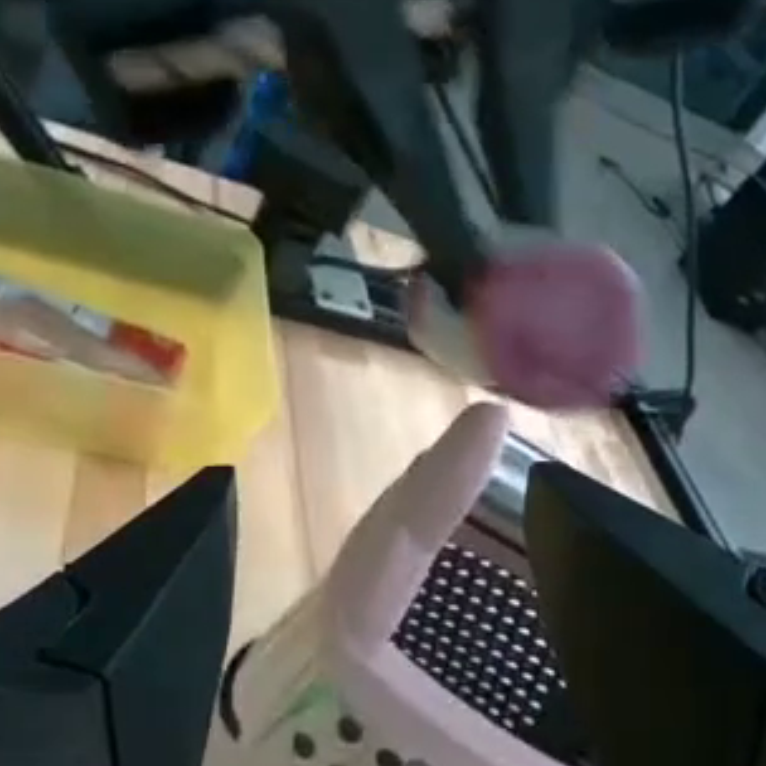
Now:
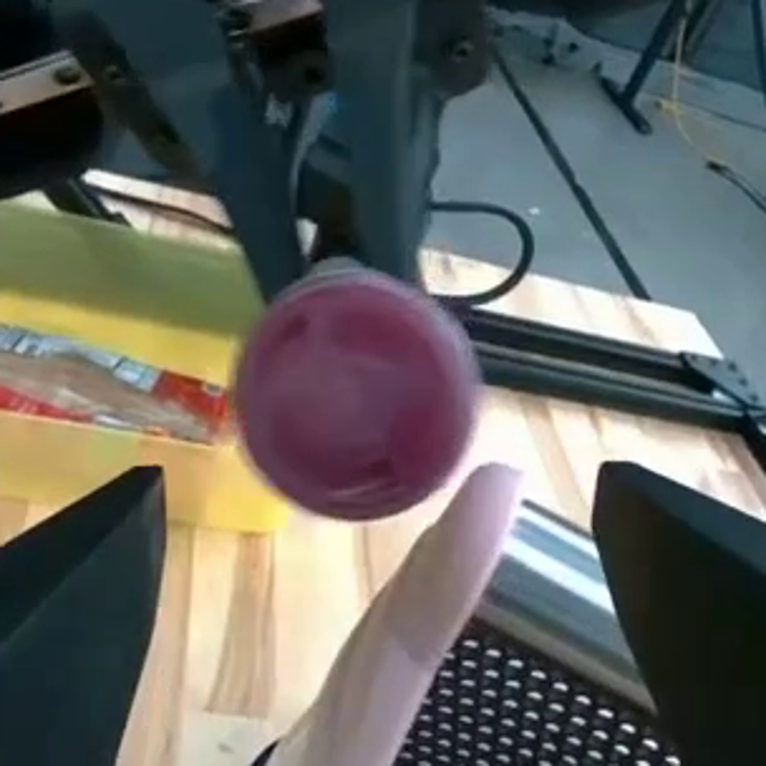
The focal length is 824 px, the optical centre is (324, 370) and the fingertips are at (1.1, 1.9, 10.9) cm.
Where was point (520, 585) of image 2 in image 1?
[490, 499]
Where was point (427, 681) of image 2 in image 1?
[428, 563]
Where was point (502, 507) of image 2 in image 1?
[492, 441]
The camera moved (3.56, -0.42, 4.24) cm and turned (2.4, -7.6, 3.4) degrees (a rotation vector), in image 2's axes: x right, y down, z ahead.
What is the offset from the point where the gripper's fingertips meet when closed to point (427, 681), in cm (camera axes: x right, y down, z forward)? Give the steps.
Match in image 1: (428, 563)
Lens distortion: small
Without the rotation = (428, 563) rotated by (-2.4, 7.6, -3.4) degrees = (556, 596)
Disparity in x = 556 - 427 = 129 px
Pixels from centre = 556 - 324 = 232 px
Depth = (focal length · move right - pixels from centre · move ahead) / disparity = (824 · 3.56 - 232 · 4.24) / 129 = (2933.44 - 983.68) / 129 = 1949.76 / 129 = 15.1 cm
Right of the camera = (x - centre x) · depth / focal length = (427 - 324) · 15.1 / 824 = 1.9 cm
Down from the camera = (y - centre y) · depth / focal length = (681 - 370) · 15.1 / 824 = 5.7 cm
Offset = (right, down, depth) - fingertips = (1.9, 5.7, 15.1) - (1.1, 1.9, 10.9) = (0.8, 3.8, 4.2) cm
Between the fingers? no
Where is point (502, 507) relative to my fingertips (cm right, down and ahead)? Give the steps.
Match in image 1: (492, 441)
Lens distortion: small
Without the rotation = (492, 441) rotated by (-2.4, 7.6, -3.4) degrees = (616, 465)
Disparity in x = 616 - 502 = 114 px
Pixels from centre = 616 - 324 = 292 px
Depth = (focal length · move right - pixels from centre · move ahead) / disparity = (824 · 3.56 - 292 · 4.24) / 114 = (2933.44 - 1238.08) / 114 = 1695.36 / 114 = 14.9 cm
Right of the camera = (x - centre x) · depth / focal length = (502 - 324) · 14.9 / 824 = 3.2 cm
Down from the camera = (y - centre y) · depth / focal length = (507 - 370) · 14.9 / 824 = 2.5 cm
Offset = (right, down, depth) - fingertips = (3.2, 2.5, 14.9) - (1.1, 1.9, 10.9) = (2.1, 0.6, 4.0) cm
Between the fingers? no
